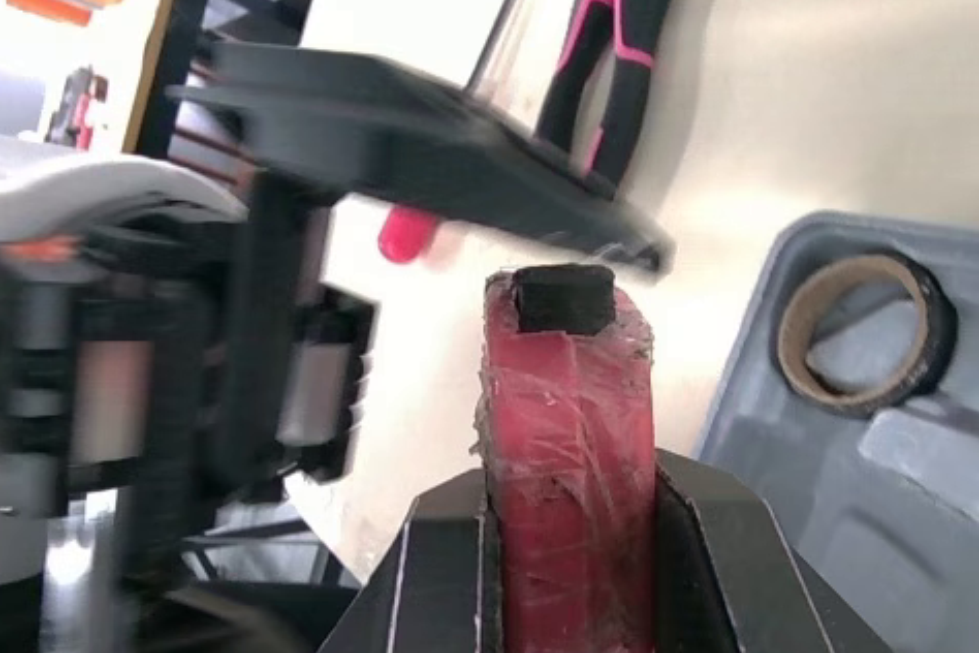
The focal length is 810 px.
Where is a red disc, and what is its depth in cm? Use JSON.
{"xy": [571, 563], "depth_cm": 8.3}
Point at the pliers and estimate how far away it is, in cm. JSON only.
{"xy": [620, 27], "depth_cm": 27.9}
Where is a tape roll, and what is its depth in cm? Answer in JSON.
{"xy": [868, 329], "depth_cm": 20.0}
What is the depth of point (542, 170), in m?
0.090
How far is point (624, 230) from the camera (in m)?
0.089
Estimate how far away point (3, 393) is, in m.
0.121
